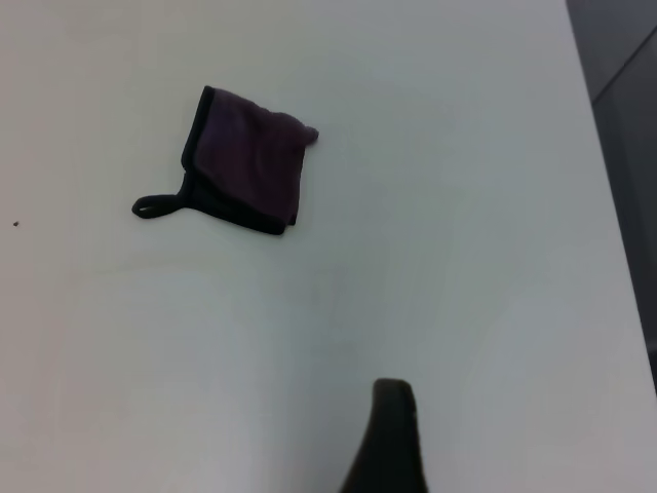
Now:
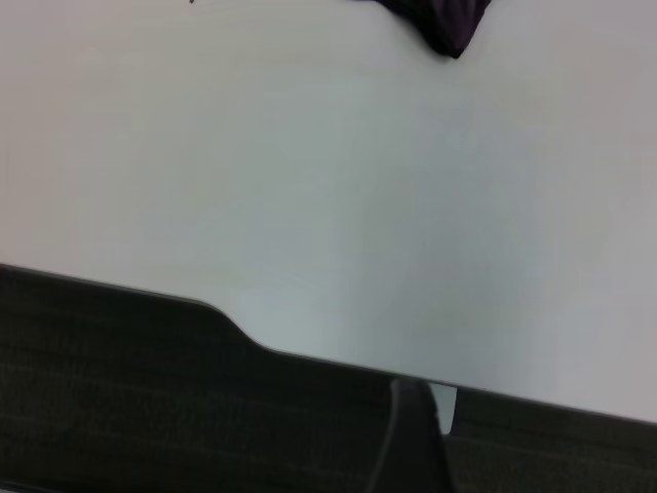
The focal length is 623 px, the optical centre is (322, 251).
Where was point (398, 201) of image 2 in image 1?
[260, 390]
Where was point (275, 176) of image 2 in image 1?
[130, 391]
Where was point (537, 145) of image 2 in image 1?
[380, 303]
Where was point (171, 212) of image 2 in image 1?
[25, 456]
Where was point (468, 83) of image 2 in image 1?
[307, 254]
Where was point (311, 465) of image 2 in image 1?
out of view
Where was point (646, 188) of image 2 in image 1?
[484, 325]
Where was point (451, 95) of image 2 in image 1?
[292, 269]
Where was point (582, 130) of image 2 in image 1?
[418, 280]
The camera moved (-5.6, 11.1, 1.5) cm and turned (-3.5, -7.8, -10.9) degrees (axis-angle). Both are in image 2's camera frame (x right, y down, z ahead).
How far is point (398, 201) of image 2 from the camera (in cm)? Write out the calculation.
In image 1: (260, 390)
Lens distortion: small
Corrected for the turn = (260, 390) rotated by (3.5, 7.8, 10.9) degrees = (324, 344)
Disparity in y = 344 - 201 = 143 px
Pixels from centre = 344 - 251 = 93 px
Depth = (focal length × move down - pixels from centre × move ahead) / disparity = (623 × 11.1 - 93 × 1.5) / 143 = (6915.3 - 139.5) / 143 = 6775.8 / 143 = 47.4 cm
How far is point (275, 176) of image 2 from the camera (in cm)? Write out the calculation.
In image 1: (130, 391)
Lens distortion: small
Corrected for the turn = (130, 391) rotated by (3.5, 7.8, 10.9) degrees = (202, 319)
Disparity in y = 319 - 176 = 143 px
Pixels from centre = 319 - 251 = 68 px
Depth = (focal length × move down - pixels from centre × move ahead) / disparity = (623 × 11.1 - 68 × 1.5) / 143 = (6915.3 - 102) / 143 = 6813.3 / 143 = 47.6 cm
